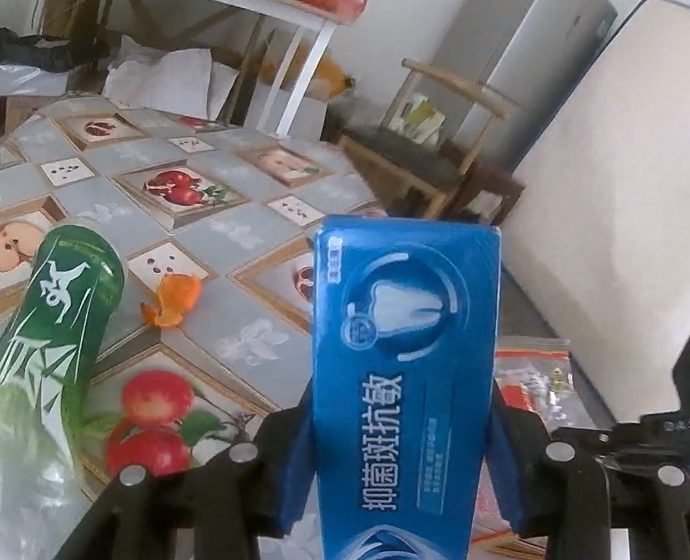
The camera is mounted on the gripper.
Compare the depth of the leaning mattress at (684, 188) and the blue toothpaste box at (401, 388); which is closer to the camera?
blue toothpaste box

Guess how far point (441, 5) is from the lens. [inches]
73

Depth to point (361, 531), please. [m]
0.09

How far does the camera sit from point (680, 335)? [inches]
40

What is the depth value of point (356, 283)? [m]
0.09

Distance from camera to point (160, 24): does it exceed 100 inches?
no

